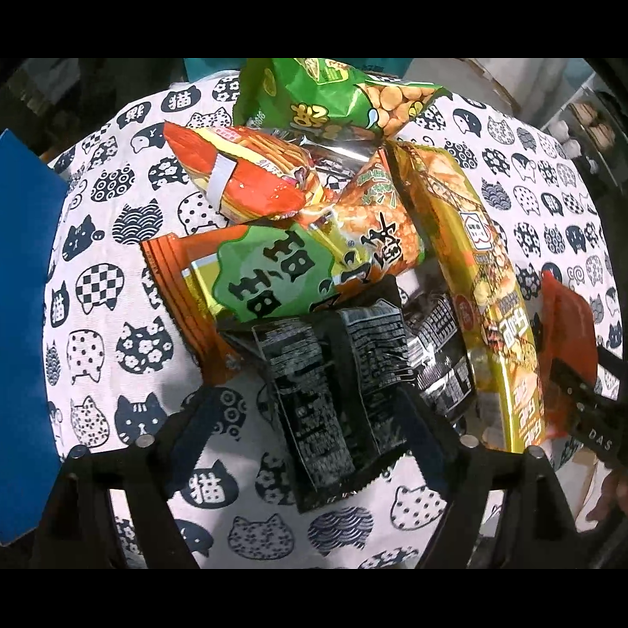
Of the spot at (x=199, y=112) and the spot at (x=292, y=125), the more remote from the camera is the spot at (x=199, y=112).
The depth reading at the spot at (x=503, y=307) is 109 mm.
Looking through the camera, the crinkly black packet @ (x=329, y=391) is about 105 mm away.
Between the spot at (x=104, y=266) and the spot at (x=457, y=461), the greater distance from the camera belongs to the spot at (x=104, y=266).
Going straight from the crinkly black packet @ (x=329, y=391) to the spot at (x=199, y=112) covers 236 mm.
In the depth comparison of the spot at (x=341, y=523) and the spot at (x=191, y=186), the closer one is the spot at (x=341, y=523).
